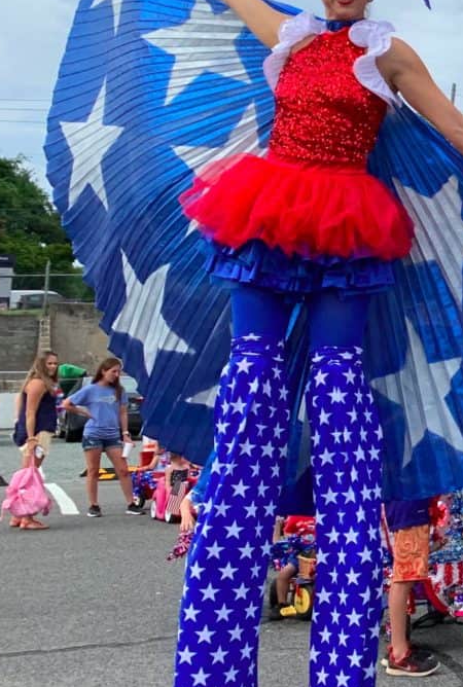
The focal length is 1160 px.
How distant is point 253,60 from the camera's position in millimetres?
3323

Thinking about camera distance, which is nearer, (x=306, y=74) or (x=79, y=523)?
(x=306, y=74)

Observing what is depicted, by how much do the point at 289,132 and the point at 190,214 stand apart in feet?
1.11

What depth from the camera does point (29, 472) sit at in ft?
33.8

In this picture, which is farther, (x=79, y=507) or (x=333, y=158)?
(x=79, y=507)

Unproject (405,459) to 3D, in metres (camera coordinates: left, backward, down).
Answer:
(-0.50, -3.28, 0.33)

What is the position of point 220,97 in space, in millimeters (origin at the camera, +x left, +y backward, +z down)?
(32, -3373, -721)

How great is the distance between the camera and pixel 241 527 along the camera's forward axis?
2.84 metres

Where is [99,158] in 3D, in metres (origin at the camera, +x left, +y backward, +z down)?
(0.40, -3.48, -0.56)

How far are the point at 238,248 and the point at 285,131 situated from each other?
0.37 meters

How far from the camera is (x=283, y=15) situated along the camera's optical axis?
3139 millimetres

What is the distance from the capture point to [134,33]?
348 cm

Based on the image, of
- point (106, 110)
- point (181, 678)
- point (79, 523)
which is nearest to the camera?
point (181, 678)

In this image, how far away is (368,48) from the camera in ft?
9.80

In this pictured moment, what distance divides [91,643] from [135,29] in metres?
3.17

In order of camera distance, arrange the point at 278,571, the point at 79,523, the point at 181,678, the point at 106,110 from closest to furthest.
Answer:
the point at 181,678, the point at 106,110, the point at 278,571, the point at 79,523

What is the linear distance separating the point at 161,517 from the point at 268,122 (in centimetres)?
760

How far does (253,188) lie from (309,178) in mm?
146

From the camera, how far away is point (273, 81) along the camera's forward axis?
10.2 feet

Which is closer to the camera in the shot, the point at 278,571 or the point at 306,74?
the point at 306,74

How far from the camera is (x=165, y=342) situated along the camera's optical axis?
11.3 ft

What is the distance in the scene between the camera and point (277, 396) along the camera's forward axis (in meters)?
2.89

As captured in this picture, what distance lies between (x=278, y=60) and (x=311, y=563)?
3575 millimetres
